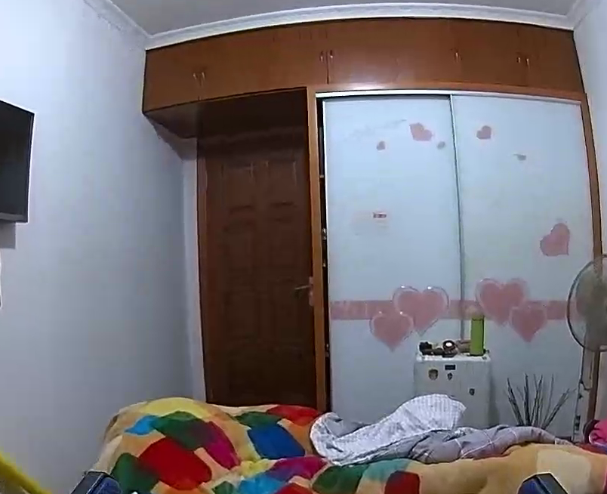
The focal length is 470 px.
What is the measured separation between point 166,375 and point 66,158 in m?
1.51

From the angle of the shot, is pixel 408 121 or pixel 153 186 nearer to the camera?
pixel 408 121

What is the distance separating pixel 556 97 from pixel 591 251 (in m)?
0.88

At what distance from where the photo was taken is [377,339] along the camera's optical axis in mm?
2384

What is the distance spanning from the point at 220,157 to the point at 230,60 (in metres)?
0.82

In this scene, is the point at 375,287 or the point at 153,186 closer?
the point at 375,287

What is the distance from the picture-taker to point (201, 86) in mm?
2617

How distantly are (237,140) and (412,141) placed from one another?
1.33 m

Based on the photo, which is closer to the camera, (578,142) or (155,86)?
(578,142)

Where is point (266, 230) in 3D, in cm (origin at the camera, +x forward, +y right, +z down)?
(314.3, -24.4, -11.7)

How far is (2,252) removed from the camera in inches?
58.62

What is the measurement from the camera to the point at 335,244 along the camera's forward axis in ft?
8.09

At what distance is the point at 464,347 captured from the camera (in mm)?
2076

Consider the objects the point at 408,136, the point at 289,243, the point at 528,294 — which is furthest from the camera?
the point at 289,243

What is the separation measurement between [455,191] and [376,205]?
42.6 cm

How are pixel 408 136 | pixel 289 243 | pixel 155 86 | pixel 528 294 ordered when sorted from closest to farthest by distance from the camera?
pixel 528 294, pixel 408 136, pixel 155 86, pixel 289 243

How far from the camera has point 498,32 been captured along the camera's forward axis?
7.704 ft

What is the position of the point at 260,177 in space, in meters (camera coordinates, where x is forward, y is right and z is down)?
(3.184, -0.289, -0.484)

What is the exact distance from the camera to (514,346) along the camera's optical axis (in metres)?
2.22

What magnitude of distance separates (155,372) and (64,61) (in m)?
1.84

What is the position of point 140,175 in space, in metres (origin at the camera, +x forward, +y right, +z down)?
(2.654, -0.955, -0.453)

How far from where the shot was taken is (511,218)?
229.0 cm

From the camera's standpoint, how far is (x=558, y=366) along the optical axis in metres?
2.15
